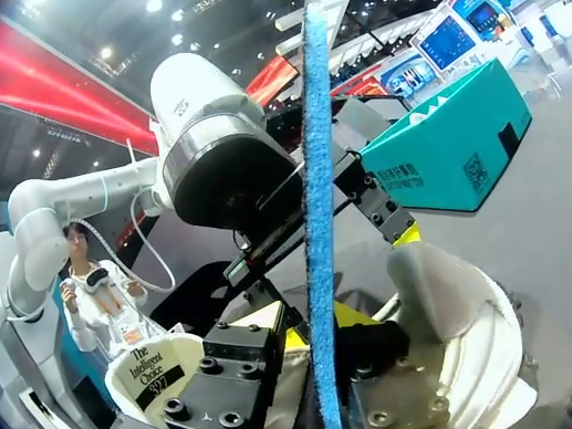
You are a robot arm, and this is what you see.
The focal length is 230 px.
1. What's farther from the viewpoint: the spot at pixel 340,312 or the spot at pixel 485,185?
The spot at pixel 485,185.
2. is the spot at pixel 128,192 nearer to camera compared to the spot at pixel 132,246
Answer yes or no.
Yes.
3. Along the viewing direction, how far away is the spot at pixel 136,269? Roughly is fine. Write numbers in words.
Two hundred fifty-five centimetres.
